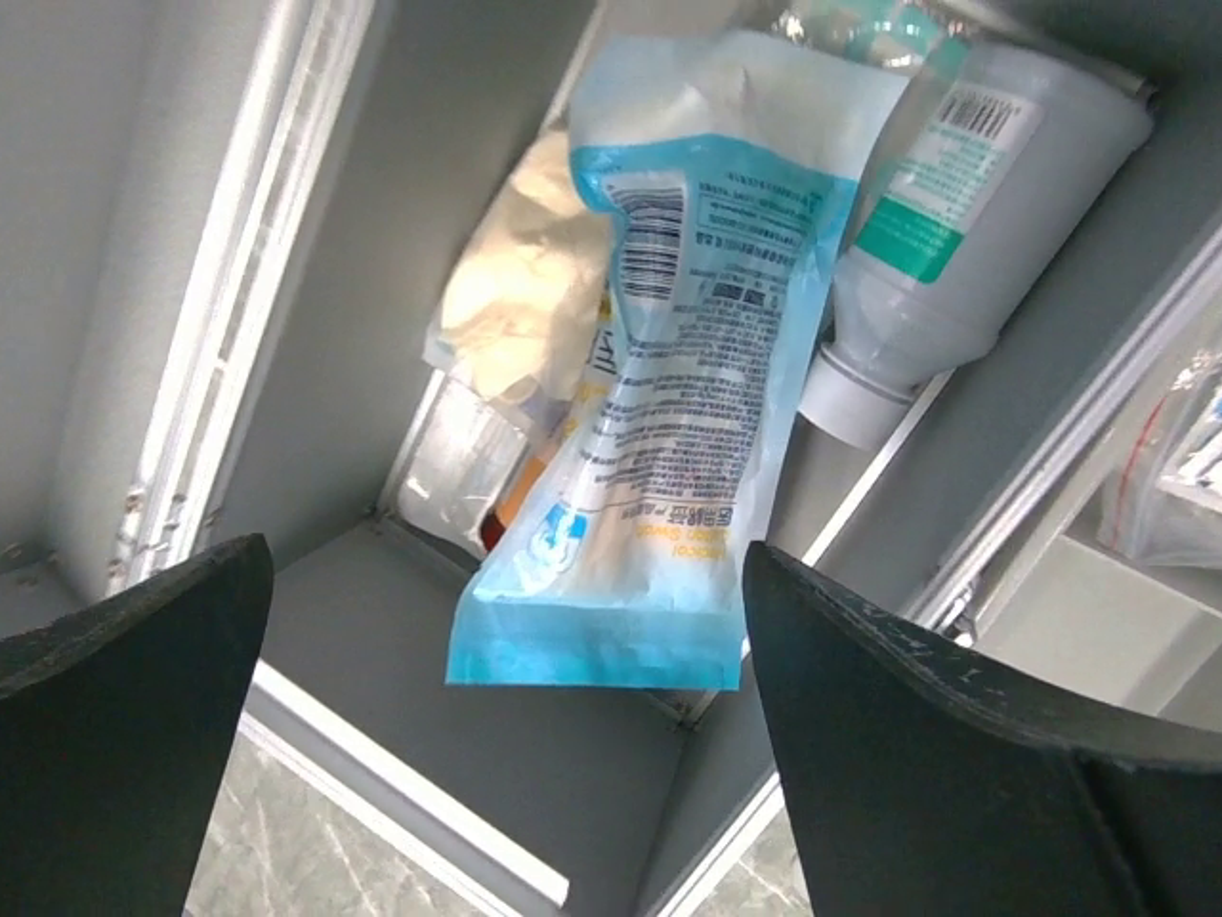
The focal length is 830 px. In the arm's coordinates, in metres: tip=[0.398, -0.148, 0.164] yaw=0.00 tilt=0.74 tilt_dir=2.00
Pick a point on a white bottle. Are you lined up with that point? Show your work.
White bottle: at (953, 211)
Where the gripper would land, going straight down: (601, 484)
Gap right in the image ≈ 0.075 m
Gap up in the image ≈ 0.066 m
Image right, in the arm's axes = (cos(yaw), sin(yaw)) = (cos(0.00), sin(0.00)) = (1.000, 0.000)
Image up, in the arm's axes = (-sin(yaw), cos(yaw)) = (0.000, 1.000)
Move = gap right × image right + gap up × image up = 0.075 × (1.000, 0.000) + 0.066 × (0.000, 1.000) = (0.075, 0.066) m
New position = tip + move = (0.398, -0.148) + (0.075, 0.066) = (0.473, -0.082) m
Length of the move = √(0.075² + 0.066²) = 0.100 m
Lined up (within 0.02 m)? 0.100 ≥ 0.02, so no
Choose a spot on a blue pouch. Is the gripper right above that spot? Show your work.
Blue pouch: at (667, 383)
Where the gripper would land, going straight down: (601, 484)
Gap right in the image ≈ 0.012 m
Gap up in the image ≈ 0.023 m
Image right, in the arm's axes = (cos(yaw), sin(yaw)) = (cos(0.00), sin(0.00)) = (1.000, 0.000)
Image up, in the arm's axes = (-sin(yaw), cos(yaw)) = (0.000, 1.000)
Move = gap right × image right + gap up × image up = 0.012 × (1.000, 0.000) + 0.023 × (0.000, 1.000) = (0.012, 0.023) m
New position = tip + move = (0.398, -0.148) + (0.012, 0.023) = (0.410, -0.125) m
Length of the move = √(0.012² + 0.023²) = 0.026 m
Lined up (within 0.02 m)? 0.026 ≥ 0.02, so no
